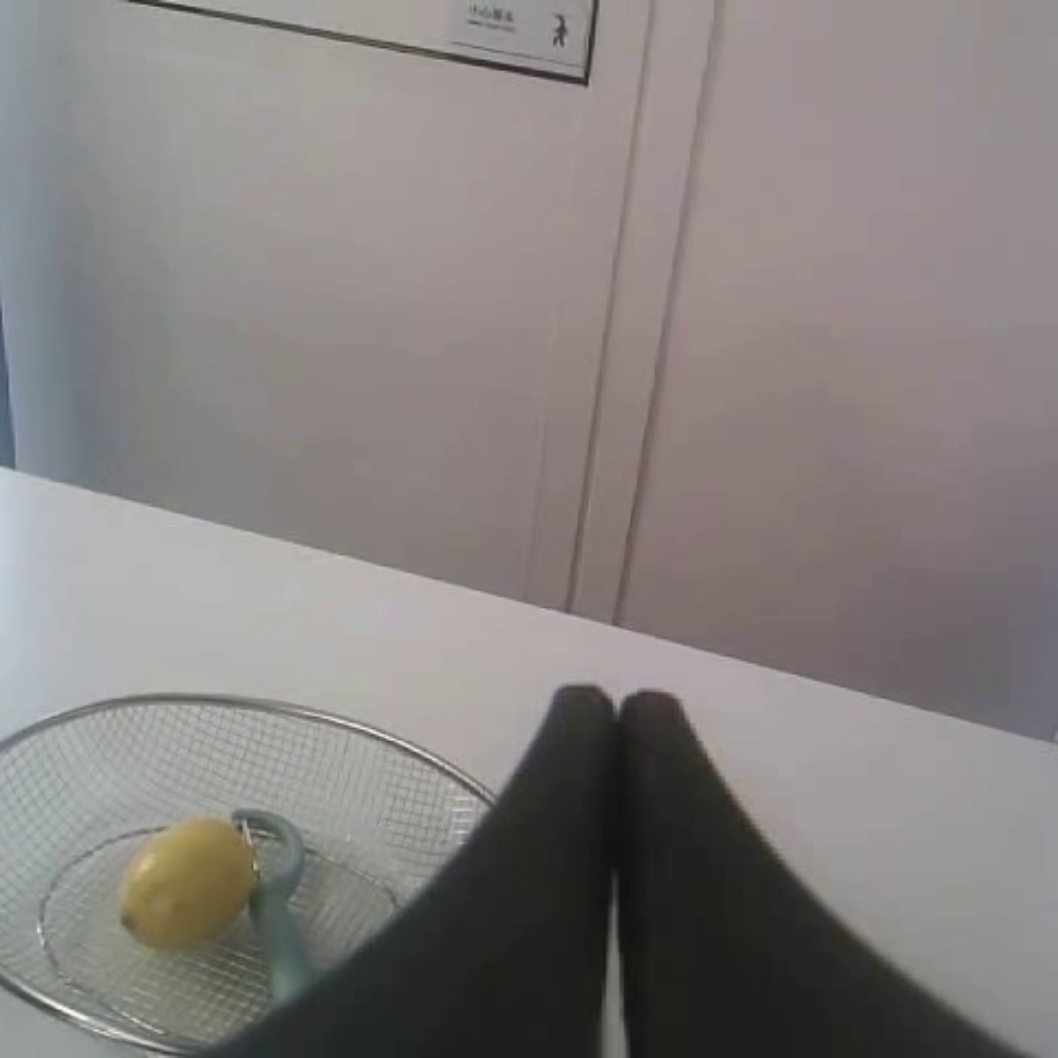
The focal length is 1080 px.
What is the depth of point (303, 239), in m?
1.157
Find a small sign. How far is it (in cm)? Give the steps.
Location: (543, 34)
Opposite edges: (452, 38), (589, 38)
Apparent size = 589 - 452 = 137 px
True size ≈ 13.4 cm
Depth = focal length × true size / apparent size = 1080 × 13.4 / 137 = 105.6 cm
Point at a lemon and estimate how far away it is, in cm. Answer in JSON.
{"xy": [190, 880], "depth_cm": 52.7}
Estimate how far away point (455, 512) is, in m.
1.224
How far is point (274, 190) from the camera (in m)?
1.147
